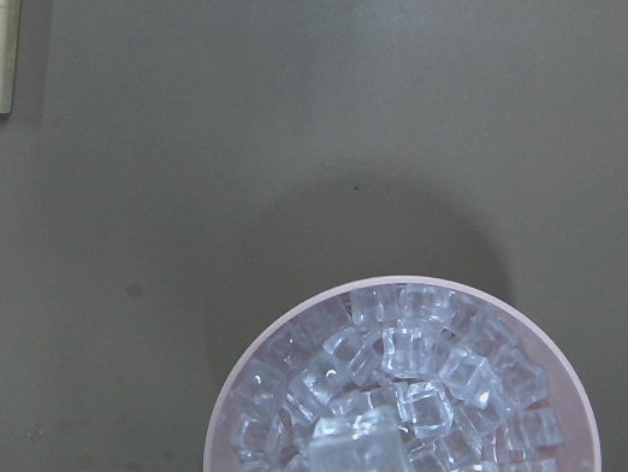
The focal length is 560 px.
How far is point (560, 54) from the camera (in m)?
0.36
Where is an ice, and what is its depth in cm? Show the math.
Location: (467, 373)
Opposite edges: (444, 365), (492, 387)
Apparent size = √((492 − 444)² + (387 − 365)²) = 53 px
True size ≈ 2.7 cm
Depth = focal length × true size ÷ apparent size = 560 × 2.7 ÷ 53 = 28.5 cm
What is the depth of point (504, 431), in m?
0.31
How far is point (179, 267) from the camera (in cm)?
36.9
